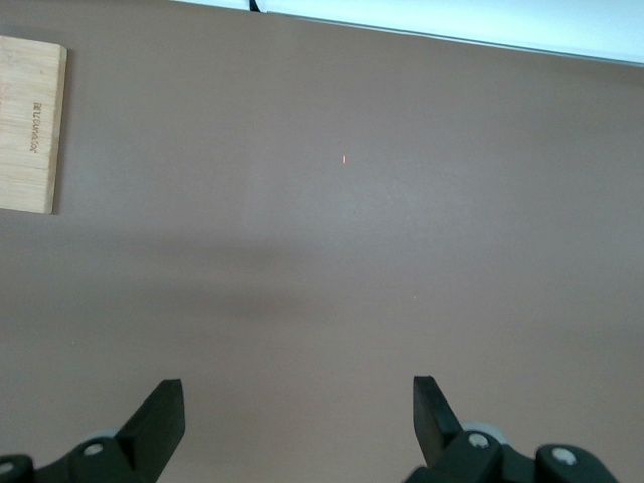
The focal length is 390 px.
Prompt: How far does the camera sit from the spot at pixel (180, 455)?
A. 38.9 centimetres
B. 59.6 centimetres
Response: B

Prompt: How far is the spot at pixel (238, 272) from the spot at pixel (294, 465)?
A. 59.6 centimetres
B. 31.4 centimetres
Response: B

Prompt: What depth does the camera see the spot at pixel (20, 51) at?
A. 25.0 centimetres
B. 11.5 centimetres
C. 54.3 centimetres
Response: C

